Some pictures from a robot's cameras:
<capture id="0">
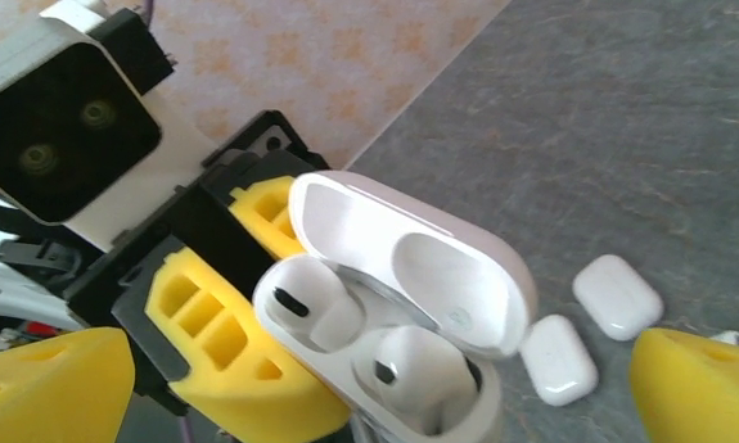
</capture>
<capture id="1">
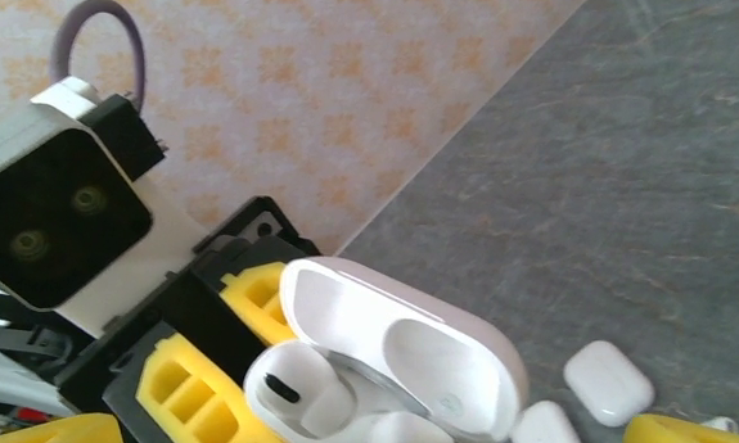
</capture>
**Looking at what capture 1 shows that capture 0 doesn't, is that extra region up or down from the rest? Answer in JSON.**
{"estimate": "up"}

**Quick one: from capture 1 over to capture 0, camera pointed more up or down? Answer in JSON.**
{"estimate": "down"}

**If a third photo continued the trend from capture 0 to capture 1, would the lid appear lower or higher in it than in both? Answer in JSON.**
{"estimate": "lower"}

